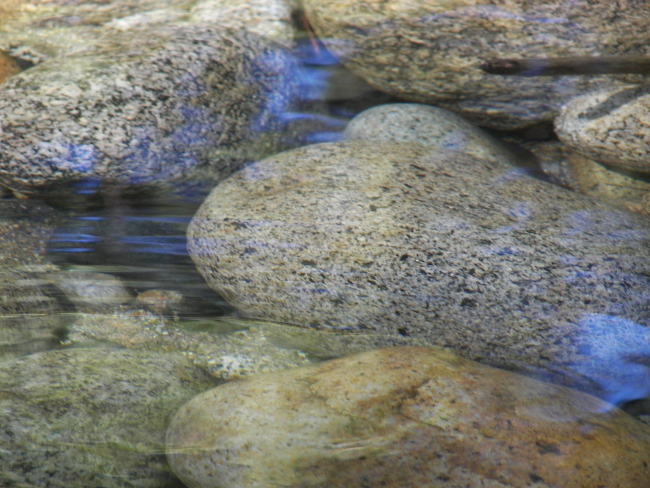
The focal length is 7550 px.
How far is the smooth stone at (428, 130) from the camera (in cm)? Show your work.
Endpoints: (344, 129), (514, 158)
Physical span ~ 14.4 cm
Apparent span = sqrt((514 - 344)**2 + (158 - 129)**2) = 172 px
Depth = focal length * physical span / apparent span = 7550 * 14.4 / 172 = 632.1 cm
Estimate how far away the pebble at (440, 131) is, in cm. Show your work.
Endpoints: (343, 132), (516, 161)
Physical span ~ 14.6 cm
Apparent span = sqrt((516 - 343)**2 + (161 - 132)**2) = 175 px
Depth = focal length * physical span / apparent span = 7550 * 14.6 / 175 = 629.9 cm
